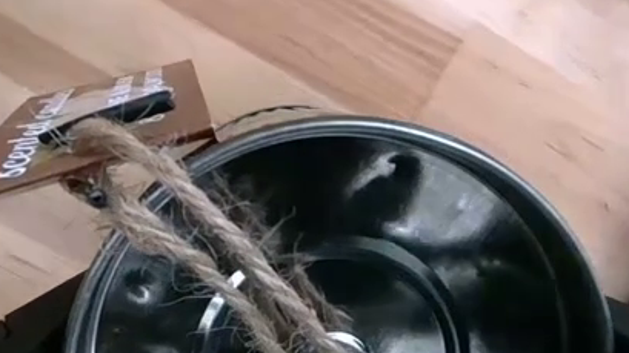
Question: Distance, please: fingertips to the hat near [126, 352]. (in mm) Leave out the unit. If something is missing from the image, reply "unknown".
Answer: unknown

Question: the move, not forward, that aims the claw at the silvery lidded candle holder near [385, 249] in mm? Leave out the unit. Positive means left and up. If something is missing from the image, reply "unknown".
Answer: [-8, 20]

